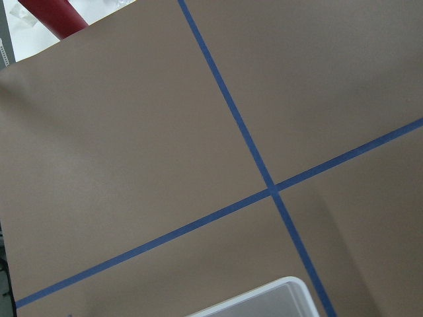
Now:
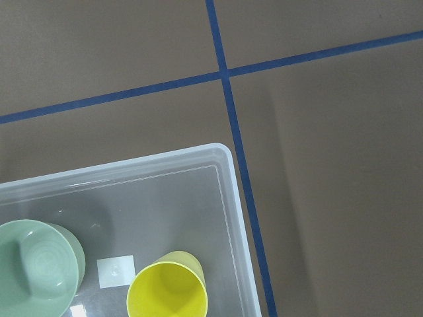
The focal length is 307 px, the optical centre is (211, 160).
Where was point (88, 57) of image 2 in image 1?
[148, 202]
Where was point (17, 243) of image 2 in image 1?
out of view
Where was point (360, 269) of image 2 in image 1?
out of view
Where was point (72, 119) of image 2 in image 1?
[142, 263]
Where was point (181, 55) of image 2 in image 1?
[229, 181]
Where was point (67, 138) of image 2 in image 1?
[140, 282]
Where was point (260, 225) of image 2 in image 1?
out of view
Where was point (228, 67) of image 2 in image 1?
[275, 183]
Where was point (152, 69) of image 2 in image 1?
[205, 200]
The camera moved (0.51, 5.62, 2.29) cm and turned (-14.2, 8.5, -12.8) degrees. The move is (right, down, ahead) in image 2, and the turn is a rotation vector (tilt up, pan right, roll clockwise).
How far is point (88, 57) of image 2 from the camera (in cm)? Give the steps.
In image 1: (148, 202)
Lens distortion: small
Corrected for the turn = (148, 202) rotated by (14.2, -8.5, 12.8) degrees = (99, 105)
Shift in y = 105 − 57 = 48 px
Pixels from centre = 105 − 160 = -55 px
Depth = (focal length × move down − pixels from centre × move ahead) ÷ shift = (307 × 5.62 − (-55) × 2.29) ÷ 48 = (1725.34 − (-125.95)) ÷ 48 = 1851.29 ÷ 48 = 38.6 cm
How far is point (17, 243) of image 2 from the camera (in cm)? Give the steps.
In image 1: out of view, so can't triangulate
Depth by eye ≈ 37.1 cm
